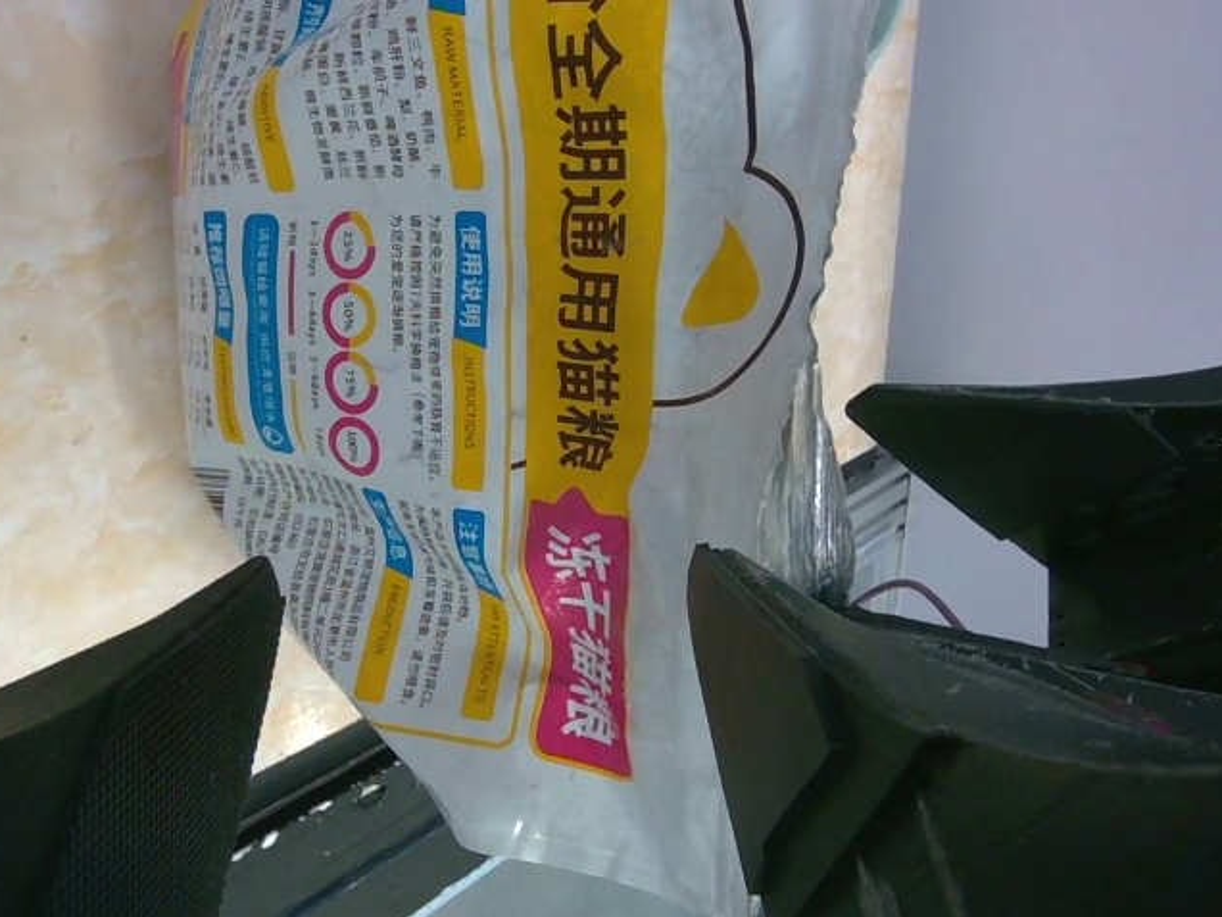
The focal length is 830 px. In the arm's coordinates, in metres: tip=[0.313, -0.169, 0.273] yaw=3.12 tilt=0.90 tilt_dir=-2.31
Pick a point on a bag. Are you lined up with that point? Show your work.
Bag: at (506, 187)
Where the gripper would land, going straight down: (97, 396)
Offset right in the picture: about 0.052 m
Offset up in the picture: about 0.071 m
Picture right, in the arm's axes = (cos(yaw), sin(yaw)) = (cos(3.12), sin(3.12)) = (-1.000, 0.022)
Picture up, in the arm's axes = (-sin(yaw), cos(yaw)) = (-0.022, -1.000)
Move = offset right * picture right + offset up * picture up = 0.052 * (-1.000, 0.022) + 0.071 * (-0.022, -1.000) = (-0.054, -0.070) m
Goal = tip + move = (0.313, -0.169) + (-0.054, -0.070) = (0.259, -0.239) m
Distance to move = sqrt((-0.054)^2 + (-0.070)^2) = 0.088 m
Lined up (within 0.02 m)? 0.088 >= 0.02, so no
